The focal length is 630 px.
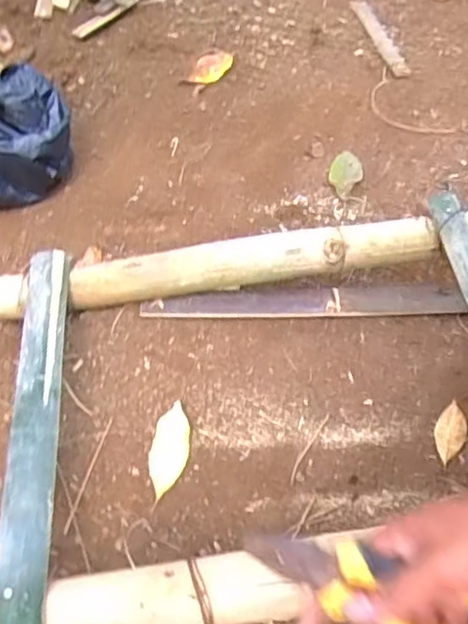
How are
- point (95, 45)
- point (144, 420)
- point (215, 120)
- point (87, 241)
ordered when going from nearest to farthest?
1. point (144, 420)
2. point (87, 241)
3. point (215, 120)
4. point (95, 45)

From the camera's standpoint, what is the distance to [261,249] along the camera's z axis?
0.68m

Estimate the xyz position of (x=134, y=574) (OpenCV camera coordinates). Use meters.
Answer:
(-0.077, 0.202, 0.500)

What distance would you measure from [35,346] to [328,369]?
301mm

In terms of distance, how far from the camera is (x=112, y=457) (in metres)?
0.63

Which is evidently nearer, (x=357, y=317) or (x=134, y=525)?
(x=134, y=525)

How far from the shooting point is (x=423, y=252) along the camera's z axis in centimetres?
66.8

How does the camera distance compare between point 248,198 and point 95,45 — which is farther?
point 95,45

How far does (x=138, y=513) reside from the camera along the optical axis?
59.7 centimetres

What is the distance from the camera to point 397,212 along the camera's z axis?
806 millimetres

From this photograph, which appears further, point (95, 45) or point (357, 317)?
point (95, 45)

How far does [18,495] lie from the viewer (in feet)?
1.75

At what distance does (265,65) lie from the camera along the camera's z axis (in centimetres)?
96.3

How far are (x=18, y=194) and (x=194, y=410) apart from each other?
378 millimetres

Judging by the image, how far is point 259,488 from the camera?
60.3 centimetres

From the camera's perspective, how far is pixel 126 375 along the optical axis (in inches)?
26.92

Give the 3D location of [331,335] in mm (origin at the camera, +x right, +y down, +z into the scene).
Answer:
(108, 25, 697)

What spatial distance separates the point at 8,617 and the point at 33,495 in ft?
0.30

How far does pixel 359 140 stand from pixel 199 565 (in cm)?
61.6

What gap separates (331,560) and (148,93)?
0.76 metres

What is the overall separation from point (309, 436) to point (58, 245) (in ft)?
1.30

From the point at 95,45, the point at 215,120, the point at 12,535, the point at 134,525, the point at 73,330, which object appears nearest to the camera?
the point at 12,535

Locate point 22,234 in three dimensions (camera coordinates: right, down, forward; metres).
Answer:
(-0.272, -0.100, 0.809)
